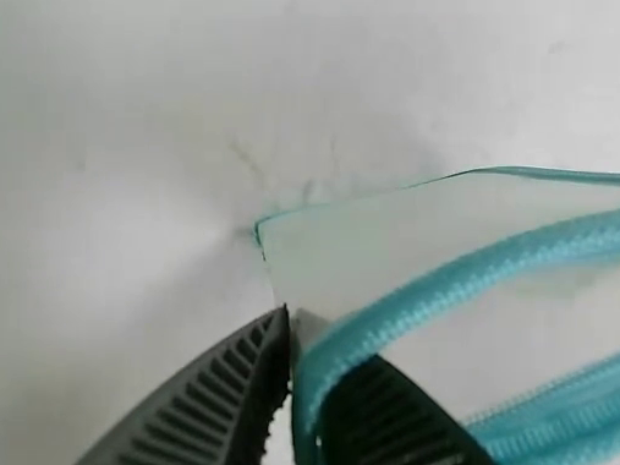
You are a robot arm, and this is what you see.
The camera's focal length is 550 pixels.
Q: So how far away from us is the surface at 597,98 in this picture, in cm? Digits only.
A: 31.3
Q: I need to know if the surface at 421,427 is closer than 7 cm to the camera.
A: Nope
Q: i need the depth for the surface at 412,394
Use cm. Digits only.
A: 10.1
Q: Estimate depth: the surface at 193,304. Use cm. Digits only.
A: 29.7
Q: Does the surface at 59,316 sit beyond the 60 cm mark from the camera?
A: Nope
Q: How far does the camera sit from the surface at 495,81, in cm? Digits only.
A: 31.4
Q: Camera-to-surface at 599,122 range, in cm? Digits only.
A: 31.1
